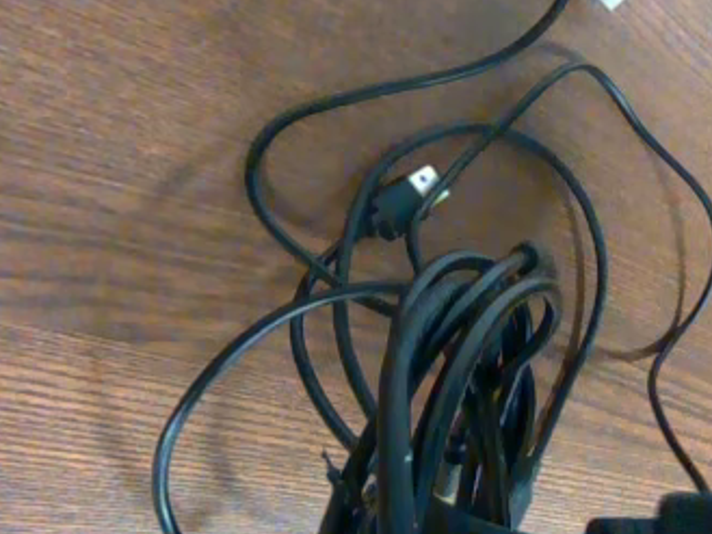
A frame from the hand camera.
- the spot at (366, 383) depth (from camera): 212 mm.
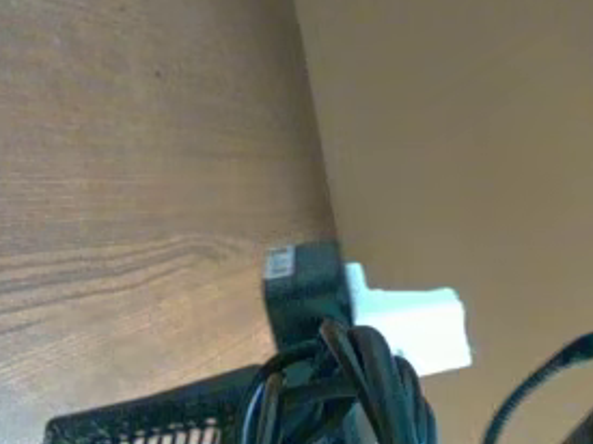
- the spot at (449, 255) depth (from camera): 942 mm.
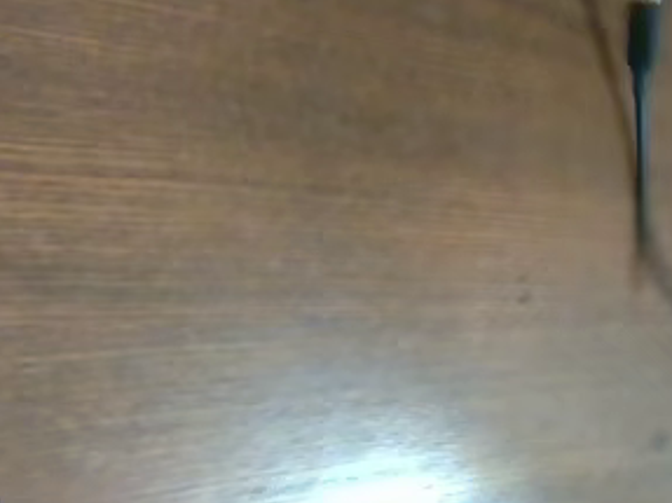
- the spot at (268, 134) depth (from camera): 223 mm.
